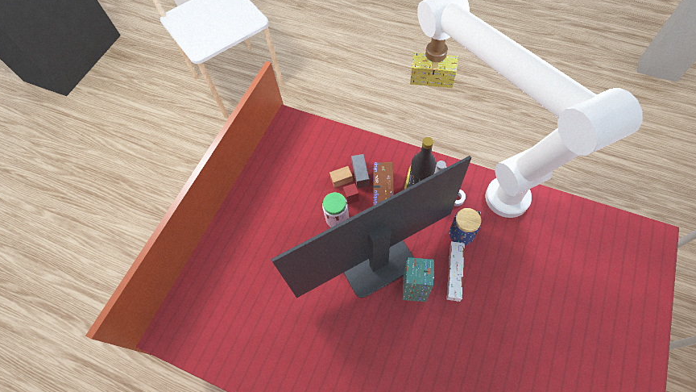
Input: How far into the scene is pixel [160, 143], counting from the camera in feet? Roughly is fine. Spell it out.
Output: eight feet
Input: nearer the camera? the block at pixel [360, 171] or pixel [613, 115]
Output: pixel [613, 115]
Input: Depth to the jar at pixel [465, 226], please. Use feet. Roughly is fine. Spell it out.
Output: four feet
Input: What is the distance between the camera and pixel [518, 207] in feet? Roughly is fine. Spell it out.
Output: five feet
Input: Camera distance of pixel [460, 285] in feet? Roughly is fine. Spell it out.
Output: four feet
